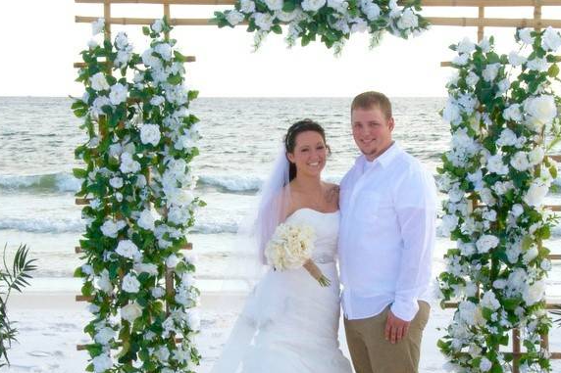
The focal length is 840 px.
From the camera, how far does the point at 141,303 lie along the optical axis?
5.07 meters

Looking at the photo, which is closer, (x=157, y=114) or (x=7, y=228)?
(x=157, y=114)

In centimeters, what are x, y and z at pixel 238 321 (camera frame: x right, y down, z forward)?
(-23, 76, 476)

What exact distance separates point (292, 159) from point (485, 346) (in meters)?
1.60

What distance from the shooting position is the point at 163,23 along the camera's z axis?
499cm

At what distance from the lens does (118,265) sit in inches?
200

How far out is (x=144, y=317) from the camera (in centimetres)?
511

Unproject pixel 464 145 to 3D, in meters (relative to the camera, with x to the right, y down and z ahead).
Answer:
(1.07, -0.24, 4.85)

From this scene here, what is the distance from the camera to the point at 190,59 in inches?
201

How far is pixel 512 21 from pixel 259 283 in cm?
213

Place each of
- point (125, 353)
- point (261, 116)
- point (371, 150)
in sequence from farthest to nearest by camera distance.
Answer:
point (261, 116)
point (125, 353)
point (371, 150)

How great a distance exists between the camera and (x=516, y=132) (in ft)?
15.6

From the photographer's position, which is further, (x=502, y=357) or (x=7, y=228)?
(x=7, y=228)

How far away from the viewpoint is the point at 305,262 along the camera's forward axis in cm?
454

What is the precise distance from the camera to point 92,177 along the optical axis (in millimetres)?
5053

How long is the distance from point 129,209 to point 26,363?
2.83 meters

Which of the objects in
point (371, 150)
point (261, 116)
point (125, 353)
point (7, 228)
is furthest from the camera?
point (261, 116)

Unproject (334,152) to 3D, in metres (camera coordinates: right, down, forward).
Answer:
(1.41, -0.89, 21.67)

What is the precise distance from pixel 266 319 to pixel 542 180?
5.74ft

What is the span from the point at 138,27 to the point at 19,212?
12.0 meters

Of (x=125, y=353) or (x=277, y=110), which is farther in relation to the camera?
(x=277, y=110)

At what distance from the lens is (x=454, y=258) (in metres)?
4.97

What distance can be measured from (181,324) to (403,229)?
1669mm
